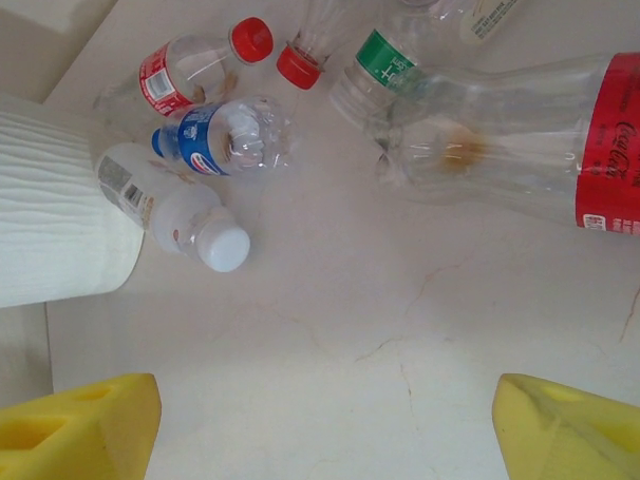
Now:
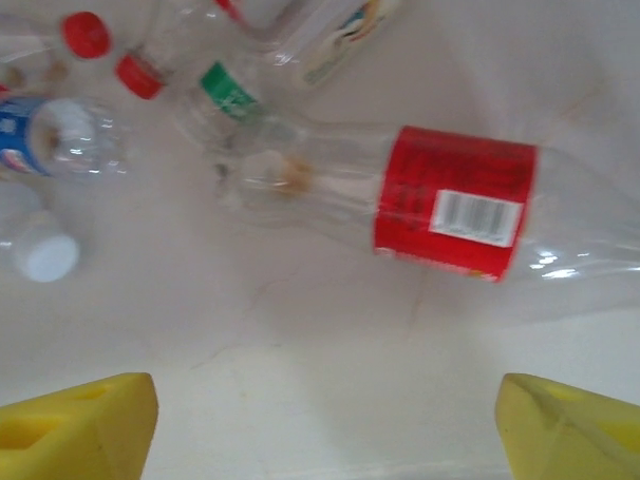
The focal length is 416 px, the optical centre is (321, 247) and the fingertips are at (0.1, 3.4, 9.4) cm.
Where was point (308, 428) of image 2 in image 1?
[487, 439]
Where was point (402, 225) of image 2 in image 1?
[624, 180]
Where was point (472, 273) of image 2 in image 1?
out of view
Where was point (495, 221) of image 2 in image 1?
out of view
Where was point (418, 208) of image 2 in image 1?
out of view
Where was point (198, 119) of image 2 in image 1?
[356, 97]
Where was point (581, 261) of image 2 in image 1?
out of view
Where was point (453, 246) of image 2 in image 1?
out of view
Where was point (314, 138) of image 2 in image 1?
[489, 92]
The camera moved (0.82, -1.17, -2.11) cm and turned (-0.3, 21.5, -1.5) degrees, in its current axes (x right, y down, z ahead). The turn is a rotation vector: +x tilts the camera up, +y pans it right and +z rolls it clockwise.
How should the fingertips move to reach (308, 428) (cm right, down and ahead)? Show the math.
Same point in image 1: (487, 439)
Lens distortion: small, but the parallax is too slight for a reliable depth
Depth ≈ 27.7 cm
Right of the camera ≈ -0.9 cm
Down from the camera ≈ 12.2 cm
Offset = (right, down, depth) − fingertips = (-0.9, 12.2, 27.7) − (0.1, 3.4, 9.4) = (-1.0, 8.8, 18.3) cm
Is that point where the fingertips would close? no
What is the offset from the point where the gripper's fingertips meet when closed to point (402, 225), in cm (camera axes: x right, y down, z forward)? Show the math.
Same point in image 1: (624, 180)
Lens distortion: small
Corrected for the turn = (624, 180) rotated by (0.3, -21.5, 1.5) degrees = (431, 194)
Disparity in y = 194 − 225 = -31 px
Pixels from centre = 194 − 247 = -53 px
Depth = (focal length × move down − pixels from centre × move ahead) / disparity = (416 × (-1.17) − (-53) × (-2.11)) / (-31) = (-486.72 − 111.83) / (-31) = -598.55 / (-31) = 19.3 cm
Right of the camera = (x − centre x) × depth / focal length = (402 − 321) × 19.3 / 416 = 3.8 cm
Down from the camera = (y − centre y) × depth / focal length = (225 − 247) × 19.3 / 416 = -1.0 cm
Offset = (right, down, depth) − fingertips = (3.8, -1.0, 19.3) − (0.1, 3.4, 9.4) = (3.7, -4.4, 9.9) cm
Is that point where the fingertips would close? no
